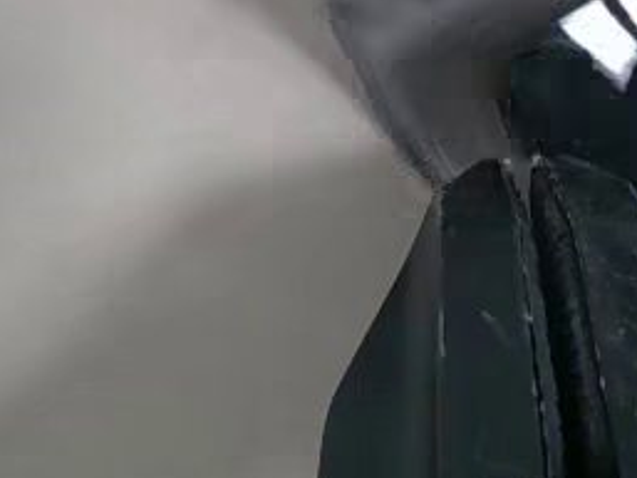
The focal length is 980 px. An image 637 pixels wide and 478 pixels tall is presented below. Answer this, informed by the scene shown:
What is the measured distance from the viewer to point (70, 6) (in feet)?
0.40

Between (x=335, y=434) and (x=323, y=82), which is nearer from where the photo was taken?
(x=335, y=434)

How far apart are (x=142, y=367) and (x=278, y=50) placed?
0.04 metres

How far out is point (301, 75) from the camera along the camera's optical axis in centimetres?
12.0

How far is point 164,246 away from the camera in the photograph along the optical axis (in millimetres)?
115

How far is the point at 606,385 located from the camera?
0.208ft

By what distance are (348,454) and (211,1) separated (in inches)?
2.91

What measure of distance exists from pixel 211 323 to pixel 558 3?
0.06 metres

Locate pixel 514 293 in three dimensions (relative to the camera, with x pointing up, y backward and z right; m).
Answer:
(-0.004, -0.071, 0.014)

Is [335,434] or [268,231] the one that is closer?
[335,434]

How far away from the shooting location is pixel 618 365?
0.211 ft

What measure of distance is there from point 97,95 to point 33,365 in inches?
1.26

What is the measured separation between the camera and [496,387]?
6.4cm

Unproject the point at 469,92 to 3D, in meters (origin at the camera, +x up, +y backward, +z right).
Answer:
(0.018, -0.116, 0.018)

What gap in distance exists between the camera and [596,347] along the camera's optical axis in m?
0.07

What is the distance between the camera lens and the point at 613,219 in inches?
2.96

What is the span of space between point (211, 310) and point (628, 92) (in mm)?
55

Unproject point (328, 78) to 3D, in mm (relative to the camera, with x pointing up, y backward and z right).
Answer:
(20, -120, 1)

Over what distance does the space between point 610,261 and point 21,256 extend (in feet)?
0.23

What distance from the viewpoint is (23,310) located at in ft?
0.37
